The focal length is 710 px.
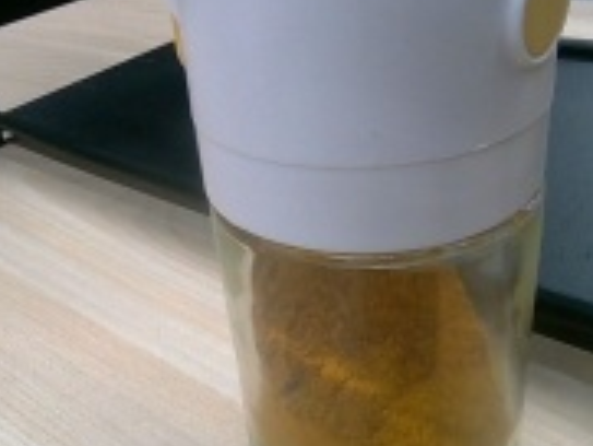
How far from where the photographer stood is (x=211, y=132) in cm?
11.1

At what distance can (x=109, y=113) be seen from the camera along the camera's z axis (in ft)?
1.14

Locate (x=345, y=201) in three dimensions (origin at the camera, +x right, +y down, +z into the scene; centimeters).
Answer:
(0.7, -0.3, 10.5)

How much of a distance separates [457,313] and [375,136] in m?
0.04

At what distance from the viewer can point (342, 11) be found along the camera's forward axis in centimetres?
9.1

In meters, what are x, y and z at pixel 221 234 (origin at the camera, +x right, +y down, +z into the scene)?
(-0.013, 0.002, 0.124)

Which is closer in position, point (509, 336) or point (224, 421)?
point (509, 336)

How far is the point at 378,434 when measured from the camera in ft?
0.43

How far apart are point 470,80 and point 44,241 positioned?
0.21 meters

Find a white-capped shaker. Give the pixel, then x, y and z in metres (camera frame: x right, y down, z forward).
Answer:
(371, 182), at (0.010, -0.006, 0.103)

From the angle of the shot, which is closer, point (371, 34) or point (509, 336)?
point (371, 34)

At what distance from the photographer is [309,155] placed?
0.10 m

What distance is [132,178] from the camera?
0.962 ft

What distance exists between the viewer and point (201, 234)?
27.0 cm

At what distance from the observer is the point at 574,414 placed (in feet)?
0.61

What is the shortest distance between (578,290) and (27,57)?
402 mm

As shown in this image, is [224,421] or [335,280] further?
[224,421]

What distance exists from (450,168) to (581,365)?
4.75 inches
